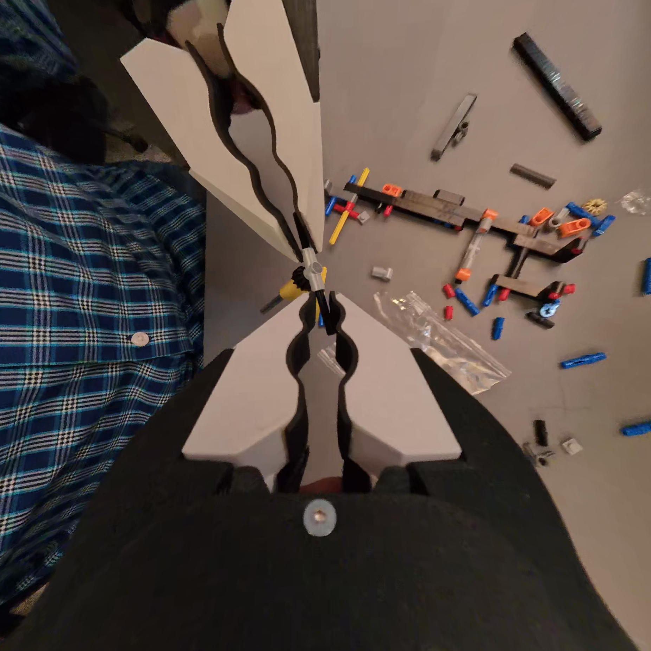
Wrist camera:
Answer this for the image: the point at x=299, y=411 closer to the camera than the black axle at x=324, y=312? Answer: yes
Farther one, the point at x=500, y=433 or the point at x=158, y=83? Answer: I think the point at x=158, y=83.
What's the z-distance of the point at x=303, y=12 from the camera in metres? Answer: Close to 0.102 meters.
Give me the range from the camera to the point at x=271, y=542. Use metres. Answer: Its depth is about 0.047 meters.
